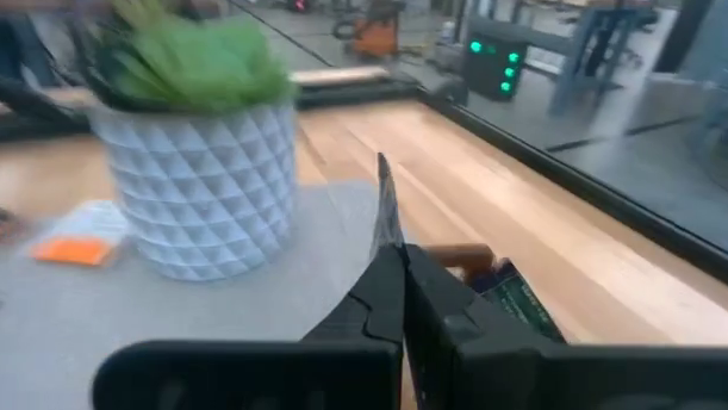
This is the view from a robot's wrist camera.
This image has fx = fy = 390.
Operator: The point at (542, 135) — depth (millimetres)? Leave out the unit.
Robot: 2701
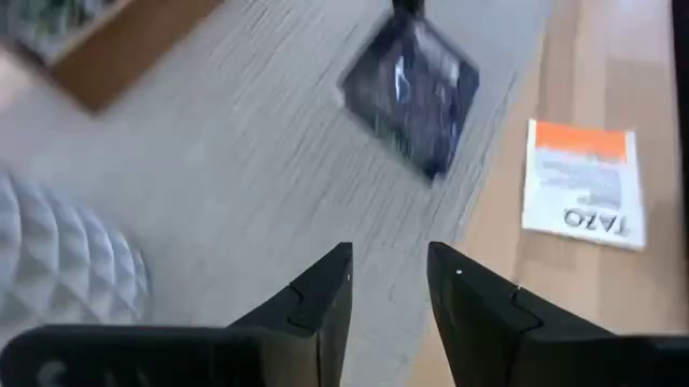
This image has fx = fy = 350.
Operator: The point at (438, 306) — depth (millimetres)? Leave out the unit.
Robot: 93
